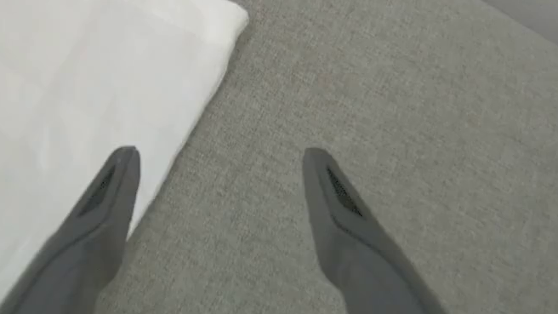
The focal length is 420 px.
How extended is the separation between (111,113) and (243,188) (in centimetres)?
6.4

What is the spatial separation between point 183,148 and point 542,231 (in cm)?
18.4

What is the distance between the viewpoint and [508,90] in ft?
0.778

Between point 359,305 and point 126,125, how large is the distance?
12.1 centimetres

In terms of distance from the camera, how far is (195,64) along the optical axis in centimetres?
17.7

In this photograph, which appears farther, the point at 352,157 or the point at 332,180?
the point at 352,157

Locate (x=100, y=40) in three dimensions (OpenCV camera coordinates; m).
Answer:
(-0.075, -0.048, 0.164)

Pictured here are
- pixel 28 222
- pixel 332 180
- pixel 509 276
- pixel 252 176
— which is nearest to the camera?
pixel 332 180

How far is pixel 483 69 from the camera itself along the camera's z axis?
0.234m

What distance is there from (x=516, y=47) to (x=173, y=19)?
19.0 cm

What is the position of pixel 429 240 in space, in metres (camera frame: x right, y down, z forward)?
(0.068, 0.037, 0.208)

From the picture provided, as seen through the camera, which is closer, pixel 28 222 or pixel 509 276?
pixel 28 222

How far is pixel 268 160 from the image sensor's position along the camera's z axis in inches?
7.33

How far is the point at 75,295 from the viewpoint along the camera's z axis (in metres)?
0.071

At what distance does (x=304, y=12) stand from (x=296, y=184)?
0.274ft

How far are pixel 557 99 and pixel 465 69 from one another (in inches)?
2.38

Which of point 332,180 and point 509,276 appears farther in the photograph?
point 509,276

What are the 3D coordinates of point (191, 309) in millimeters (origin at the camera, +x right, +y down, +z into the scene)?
(-35, 60, 171)

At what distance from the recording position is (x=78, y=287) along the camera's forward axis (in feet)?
0.235

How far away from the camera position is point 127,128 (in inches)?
6.49

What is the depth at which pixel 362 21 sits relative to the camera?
213mm

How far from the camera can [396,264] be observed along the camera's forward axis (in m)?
0.079

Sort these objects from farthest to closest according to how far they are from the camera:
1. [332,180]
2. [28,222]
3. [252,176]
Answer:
[252,176]
[28,222]
[332,180]
